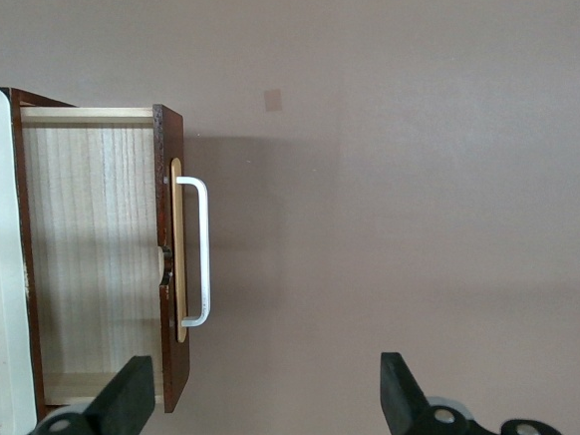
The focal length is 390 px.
Query: Next: point column 188, row 420 or point column 30, row 390, which is closer to the camera?
[a] point column 188, row 420
[b] point column 30, row 390
Result: [b]
Query: What's the camera depth reading for point column 404, row 369?
[a] 66 mm
[b] 32 mm
[c] 133 mm
Result: [c]
Query: Estimate how far from the lens point column 479, row 101 is.
[a] 961 mm
[b] 547 mm
[c] 311 mm
[d] 1690 mm
Result: [b]
